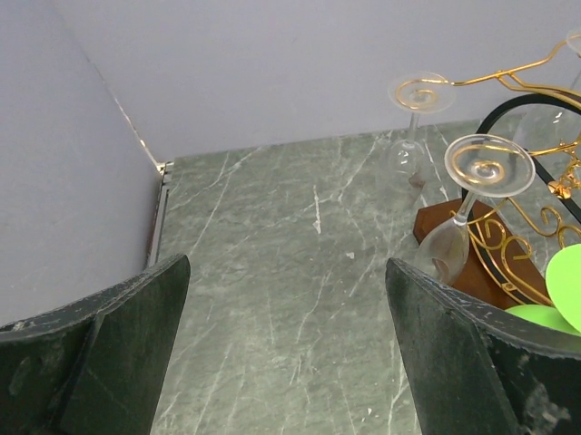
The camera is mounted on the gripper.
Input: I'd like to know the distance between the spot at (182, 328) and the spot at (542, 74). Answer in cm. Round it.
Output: 75cm.
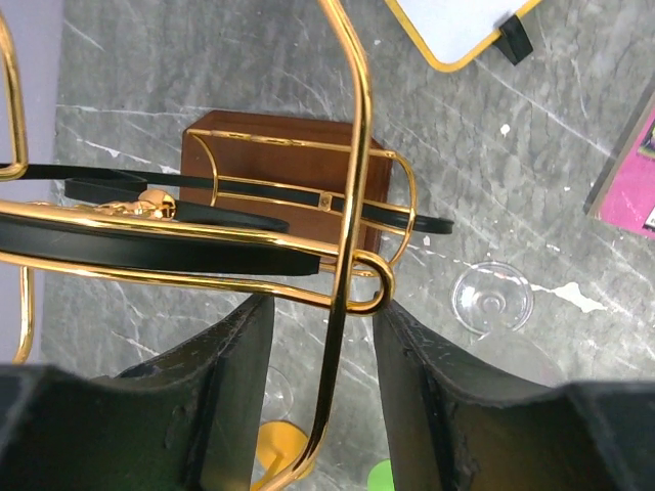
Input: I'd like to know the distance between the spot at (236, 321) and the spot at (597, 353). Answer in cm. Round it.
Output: 35cm.
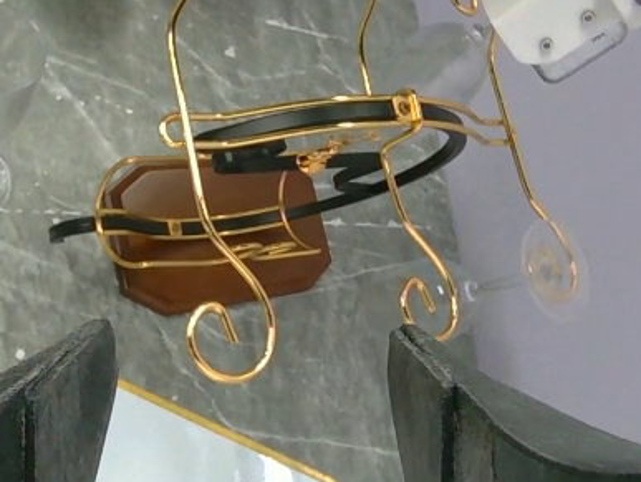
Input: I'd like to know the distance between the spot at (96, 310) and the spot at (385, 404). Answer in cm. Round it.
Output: 30cm.
